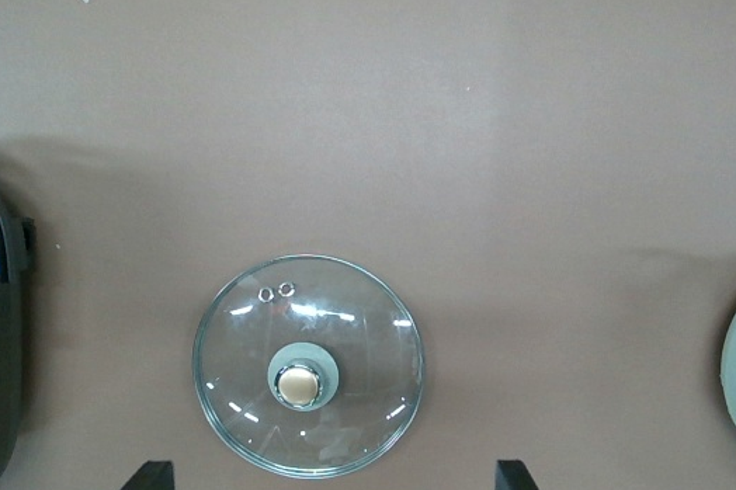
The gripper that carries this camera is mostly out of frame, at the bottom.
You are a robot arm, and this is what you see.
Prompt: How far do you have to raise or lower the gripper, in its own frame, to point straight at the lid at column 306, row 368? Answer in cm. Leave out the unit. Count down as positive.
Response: 6.2

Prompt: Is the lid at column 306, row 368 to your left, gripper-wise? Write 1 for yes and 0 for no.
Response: 1

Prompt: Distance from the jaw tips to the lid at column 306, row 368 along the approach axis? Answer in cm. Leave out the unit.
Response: 33.8

